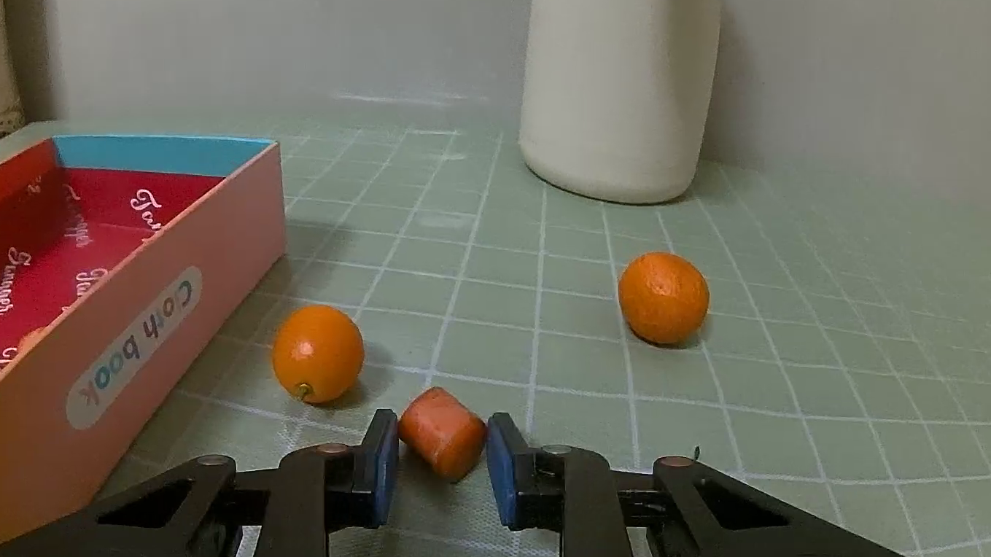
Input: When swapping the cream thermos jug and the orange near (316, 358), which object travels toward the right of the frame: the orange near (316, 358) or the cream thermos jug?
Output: the orange
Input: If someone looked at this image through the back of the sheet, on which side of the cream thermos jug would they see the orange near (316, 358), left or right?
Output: right
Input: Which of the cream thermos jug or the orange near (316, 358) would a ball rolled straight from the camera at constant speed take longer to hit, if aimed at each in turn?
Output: the cream thermos jug
